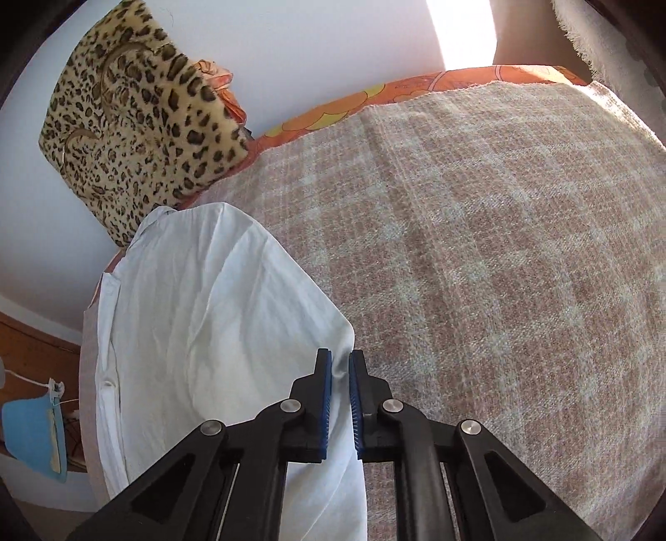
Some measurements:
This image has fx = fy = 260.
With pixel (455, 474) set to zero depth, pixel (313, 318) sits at 8 cm.
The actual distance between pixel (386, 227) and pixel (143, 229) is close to 36 cm.
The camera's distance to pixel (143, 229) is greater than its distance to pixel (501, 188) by 18 cm.
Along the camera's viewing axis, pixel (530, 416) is 8 cm out.
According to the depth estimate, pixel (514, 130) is 13 cm from the camera.
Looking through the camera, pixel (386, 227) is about 15 cm away.
